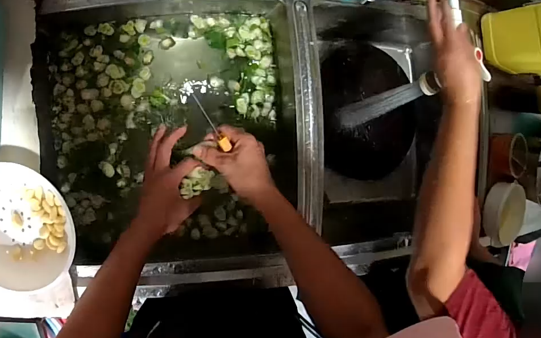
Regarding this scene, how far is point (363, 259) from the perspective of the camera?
27.24 inches

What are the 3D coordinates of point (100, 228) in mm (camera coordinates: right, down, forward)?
(-344, 125, 647)

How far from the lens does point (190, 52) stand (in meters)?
0.766

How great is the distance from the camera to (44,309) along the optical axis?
49.9 cm

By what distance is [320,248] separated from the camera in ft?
1.491

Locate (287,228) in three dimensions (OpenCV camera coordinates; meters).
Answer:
(0.025, 0.079, 0.470)

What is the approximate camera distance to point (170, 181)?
50.0 centimetres

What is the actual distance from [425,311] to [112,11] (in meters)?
0.751

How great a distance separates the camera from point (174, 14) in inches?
24.77

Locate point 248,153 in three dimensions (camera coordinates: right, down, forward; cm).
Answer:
(-3.1, -2.2, 50.1)

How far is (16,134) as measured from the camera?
0.449 metres

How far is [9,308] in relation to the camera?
47.6 centimetres

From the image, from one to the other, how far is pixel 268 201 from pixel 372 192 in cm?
55.6

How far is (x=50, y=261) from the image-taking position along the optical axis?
48.3cm
